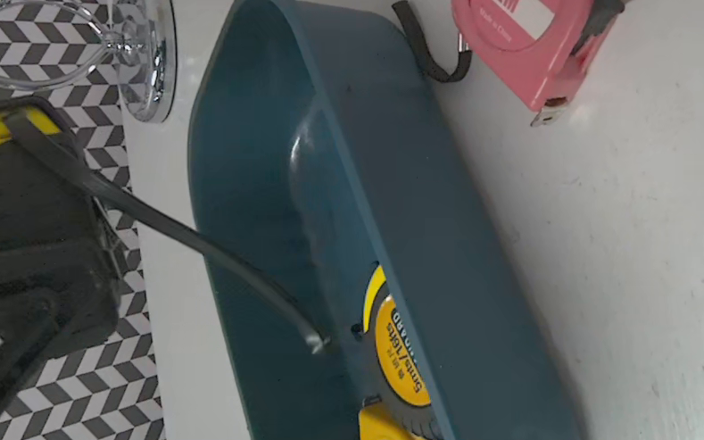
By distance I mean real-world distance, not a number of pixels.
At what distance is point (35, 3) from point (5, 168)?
2.030 ft

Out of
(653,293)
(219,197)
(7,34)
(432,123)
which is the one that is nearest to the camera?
(653,293)

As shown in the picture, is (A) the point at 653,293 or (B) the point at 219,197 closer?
(A) the point at 653,293

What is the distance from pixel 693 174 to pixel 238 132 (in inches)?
8.87

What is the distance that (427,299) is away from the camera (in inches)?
7.37

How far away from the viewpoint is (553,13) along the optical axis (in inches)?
6.76

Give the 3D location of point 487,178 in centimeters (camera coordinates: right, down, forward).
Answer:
(5.4, -1.6, 23.0)

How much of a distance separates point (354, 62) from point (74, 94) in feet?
1.963

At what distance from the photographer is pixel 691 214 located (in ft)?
0.560

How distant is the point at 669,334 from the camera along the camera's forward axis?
7.21 inches

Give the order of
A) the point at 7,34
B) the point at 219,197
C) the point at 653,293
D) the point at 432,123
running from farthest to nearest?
1. the point at 7,34
2. the point at 219,197
3. the point at 432,123
4. the point at 653,293

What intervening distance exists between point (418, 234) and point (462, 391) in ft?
0.151

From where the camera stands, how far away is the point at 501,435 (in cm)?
18.1

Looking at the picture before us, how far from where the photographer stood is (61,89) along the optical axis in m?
0.709

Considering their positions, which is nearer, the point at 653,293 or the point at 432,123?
the point at 653,293

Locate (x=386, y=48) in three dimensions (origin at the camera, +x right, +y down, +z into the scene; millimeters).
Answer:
(15, -65, 235)

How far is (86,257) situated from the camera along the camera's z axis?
183 millimetres

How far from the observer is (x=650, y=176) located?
6.99 inches

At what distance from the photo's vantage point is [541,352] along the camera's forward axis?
20.7cm

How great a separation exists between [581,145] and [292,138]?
180 mm

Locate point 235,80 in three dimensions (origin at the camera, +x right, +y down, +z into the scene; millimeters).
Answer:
(-59, -68, 306)

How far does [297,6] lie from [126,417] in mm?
643

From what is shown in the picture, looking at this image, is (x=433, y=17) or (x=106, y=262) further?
(x=433, y=17)
